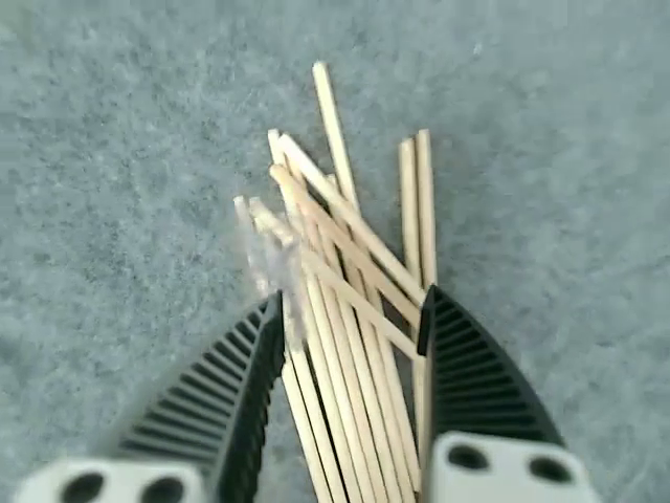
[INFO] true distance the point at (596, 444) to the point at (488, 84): 19 centimeters
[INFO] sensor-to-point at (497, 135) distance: 22 centimeters
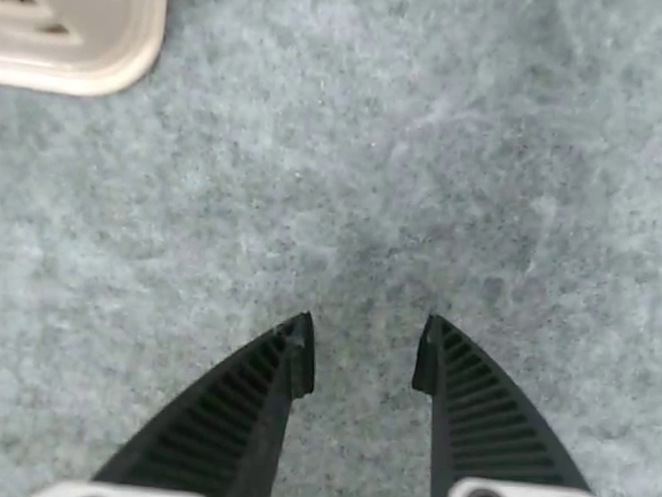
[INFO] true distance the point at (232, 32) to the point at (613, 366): 14 centimeters
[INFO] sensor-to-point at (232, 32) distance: 13 centimeters
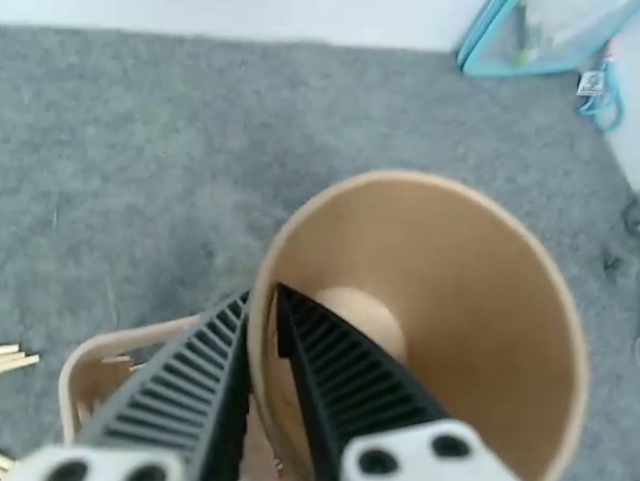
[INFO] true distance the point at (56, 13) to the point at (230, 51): 11 centimeters
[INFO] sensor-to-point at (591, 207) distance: 45 centimeters
